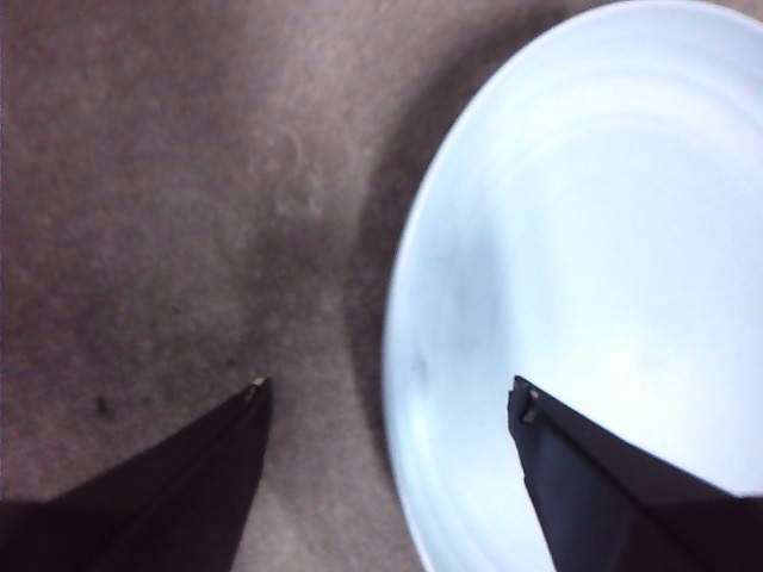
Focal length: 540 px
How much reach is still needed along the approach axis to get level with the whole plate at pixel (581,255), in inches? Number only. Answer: 2.0
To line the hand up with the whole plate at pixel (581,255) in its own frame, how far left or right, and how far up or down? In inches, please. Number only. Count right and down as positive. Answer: [2.4, -0.8]
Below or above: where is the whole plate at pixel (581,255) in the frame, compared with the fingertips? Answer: above
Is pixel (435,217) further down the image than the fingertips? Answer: no
